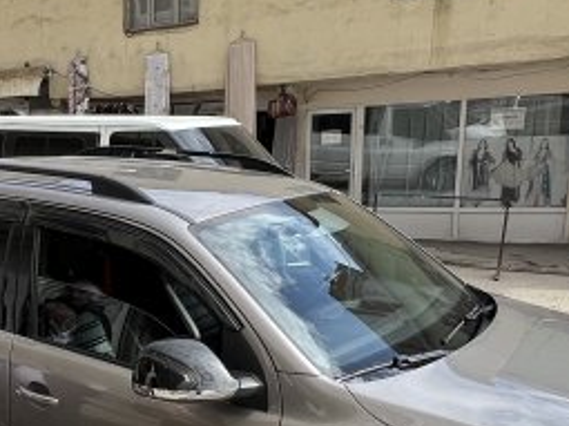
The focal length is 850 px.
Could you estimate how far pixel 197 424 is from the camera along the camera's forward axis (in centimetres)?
267

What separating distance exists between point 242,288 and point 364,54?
1173 cm

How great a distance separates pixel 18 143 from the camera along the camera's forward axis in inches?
391

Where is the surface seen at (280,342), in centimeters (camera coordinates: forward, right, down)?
(270, -2, 40)

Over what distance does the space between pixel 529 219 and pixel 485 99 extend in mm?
1935

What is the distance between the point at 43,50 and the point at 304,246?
46.7 feet

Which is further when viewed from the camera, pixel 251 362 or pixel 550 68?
pixel 550 68

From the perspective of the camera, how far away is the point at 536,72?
1401 centimetres

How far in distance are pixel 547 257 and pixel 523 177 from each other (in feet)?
4.94

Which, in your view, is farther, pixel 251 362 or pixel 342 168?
pixel 342 168

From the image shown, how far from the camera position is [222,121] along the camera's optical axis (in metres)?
10.2

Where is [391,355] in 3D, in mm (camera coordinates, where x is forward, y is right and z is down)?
(2919, 318, 466)

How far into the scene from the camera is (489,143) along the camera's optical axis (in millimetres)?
14485

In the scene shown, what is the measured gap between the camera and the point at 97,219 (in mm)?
3094

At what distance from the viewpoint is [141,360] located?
2.58 m

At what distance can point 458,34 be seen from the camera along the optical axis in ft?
45.3

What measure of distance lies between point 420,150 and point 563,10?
2.63m

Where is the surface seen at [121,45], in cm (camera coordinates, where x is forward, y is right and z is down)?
(1566, -296, -303)

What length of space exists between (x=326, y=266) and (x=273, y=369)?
0.69 m

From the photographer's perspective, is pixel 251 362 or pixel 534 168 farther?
pixel 534 168

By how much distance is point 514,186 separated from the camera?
1441cm
